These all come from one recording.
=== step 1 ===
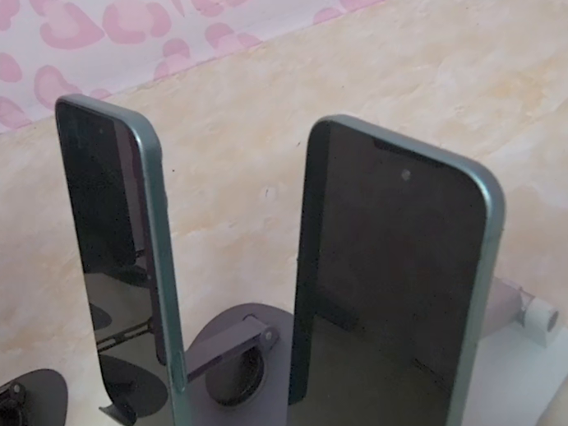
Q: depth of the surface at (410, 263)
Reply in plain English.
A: 16.1 centimetres or so.
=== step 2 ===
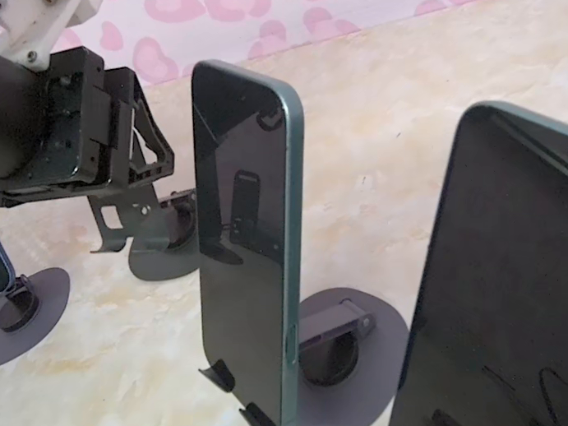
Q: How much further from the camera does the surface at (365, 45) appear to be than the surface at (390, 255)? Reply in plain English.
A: Approximately 18.2 centimetres.
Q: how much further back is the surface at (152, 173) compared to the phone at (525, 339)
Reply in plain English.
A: Roughly 17.9 centimetres.
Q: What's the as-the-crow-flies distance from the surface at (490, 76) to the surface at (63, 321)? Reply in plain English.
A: Estimated: 36.4 centimetres.
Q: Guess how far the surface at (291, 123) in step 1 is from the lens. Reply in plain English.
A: It's about 44.0 centimetres away.
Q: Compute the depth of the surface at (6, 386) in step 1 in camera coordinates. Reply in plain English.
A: I'd estimate 36.2 centimetres.
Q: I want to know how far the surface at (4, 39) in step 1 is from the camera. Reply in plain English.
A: The depth is 62.0 centimetres.
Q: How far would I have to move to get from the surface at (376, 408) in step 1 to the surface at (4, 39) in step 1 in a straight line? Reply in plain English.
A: My estimate is 60.6 centimetres.
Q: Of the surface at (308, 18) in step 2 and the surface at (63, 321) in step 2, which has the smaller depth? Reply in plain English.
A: the surface at (63, 321) in step 2
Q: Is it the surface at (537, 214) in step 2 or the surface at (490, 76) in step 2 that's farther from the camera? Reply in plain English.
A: Probably the surface at (490, 76) in step 2.
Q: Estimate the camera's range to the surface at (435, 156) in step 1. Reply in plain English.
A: About 14.8 centimetres from the camera.
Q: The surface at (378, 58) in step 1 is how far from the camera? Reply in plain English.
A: Roughly 45.0 centimetres from the viewpoint.
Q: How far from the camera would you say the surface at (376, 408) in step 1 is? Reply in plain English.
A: 18.5 centimetres or so.
